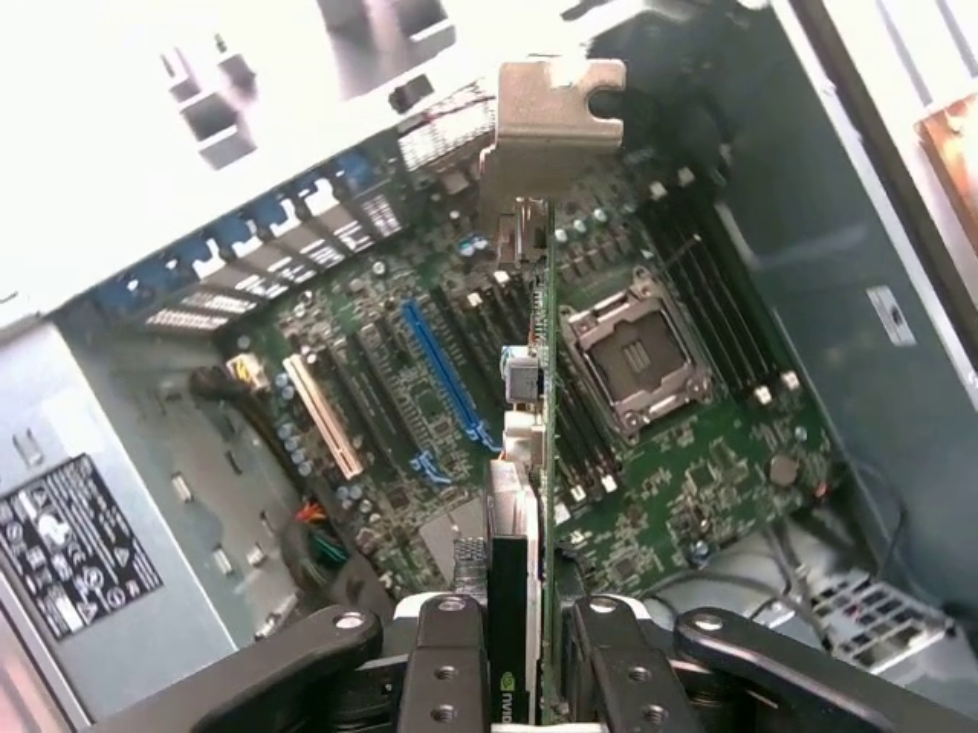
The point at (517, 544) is 11.1 inches above the work surface.
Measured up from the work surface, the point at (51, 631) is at 6.0 inches.
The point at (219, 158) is 0.9 inches above the work surface.
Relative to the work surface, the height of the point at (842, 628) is 1.8 inches.
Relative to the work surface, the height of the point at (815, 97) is 6.5 inches.
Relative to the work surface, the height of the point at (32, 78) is 0.0 inches.
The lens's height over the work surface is 16.0 inches.
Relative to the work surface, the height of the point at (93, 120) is 0.0 inches.
